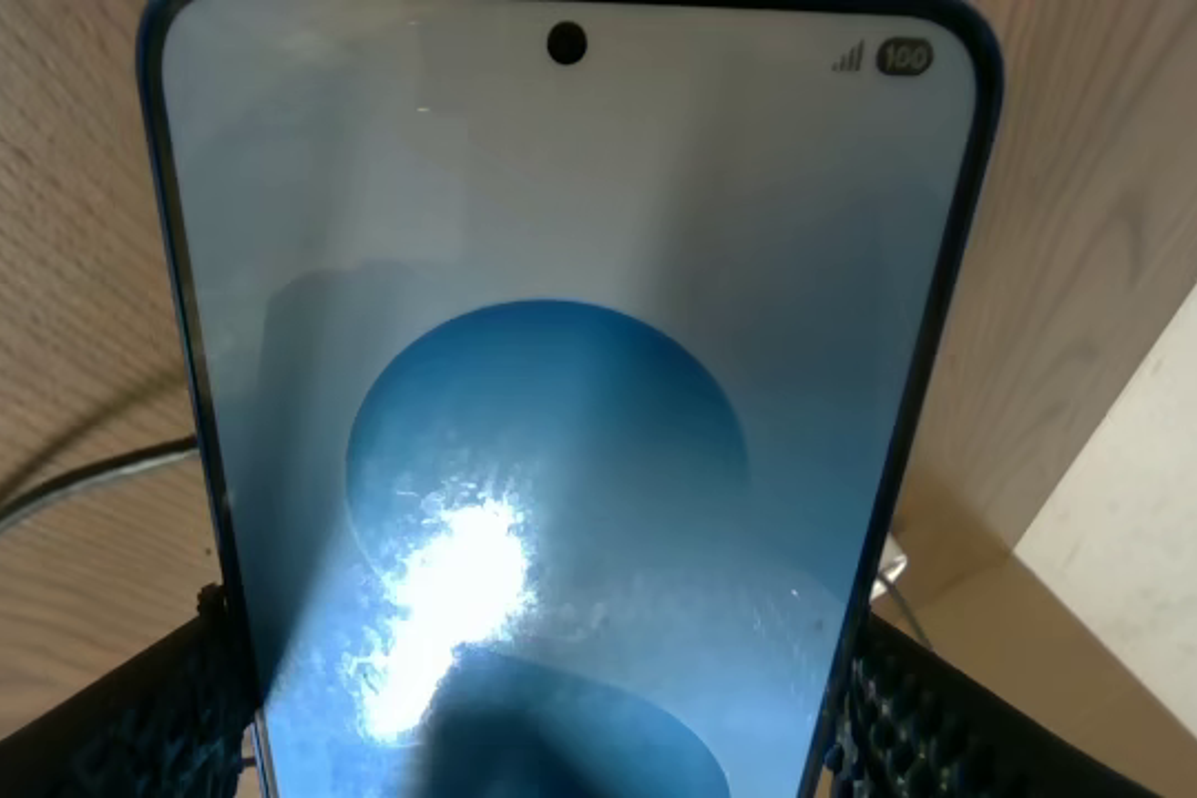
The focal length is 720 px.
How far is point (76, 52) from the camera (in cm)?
10.9
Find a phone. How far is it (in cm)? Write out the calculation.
Pixel: (566, 229)
Edge pixels: (196, 399), (921, 399)
Size in the image = 921 − 196 = 725 px
Physical size ≈ 7.6 cm
Distance = focal length × physical size ÷ size in the image = 720 × 7.6 ÷ 725 = 7.5 cm
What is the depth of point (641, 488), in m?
0.08
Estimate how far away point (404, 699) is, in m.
0.09
